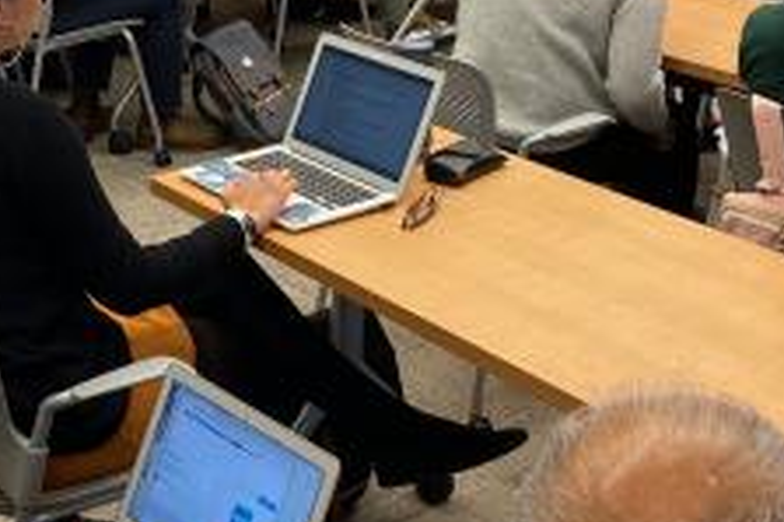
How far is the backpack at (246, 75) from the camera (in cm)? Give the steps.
Edges: (241, 19), (241, 146)
Real size ~ 35.4 cm
Size in pixels = 146 - 19 = 127 px
Focal length ~ 1590 px
Distance from the camera = focal length * real size / size in pixels = 1590 * 35.4 / 127 = 443.2 cm
